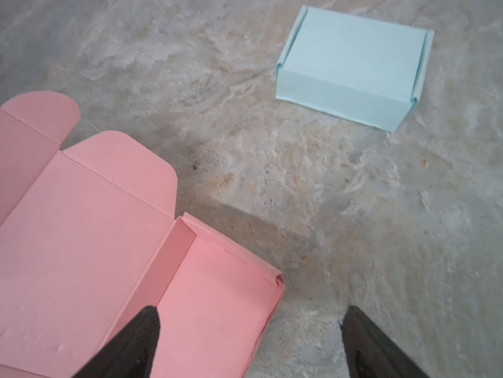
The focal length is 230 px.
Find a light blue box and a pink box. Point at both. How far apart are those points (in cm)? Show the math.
Light blue box: at (353, 62), depth ≈ 26.5 cm
Pink box: at (86, 250), depth ≈ 19.0 cm
Offset in the image plane ≈ 31.0 cm
Depth offset = 26.5 - 19.0 = 7.5 cm
Straight-line distance = sqrt(offset in the image plane^2 + depth offset^2) = sqrt(31.0^2 + 7.5^2) = 31.9 cm
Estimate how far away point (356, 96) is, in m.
0.260
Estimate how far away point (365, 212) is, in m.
0.247
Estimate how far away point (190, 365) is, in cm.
21.2
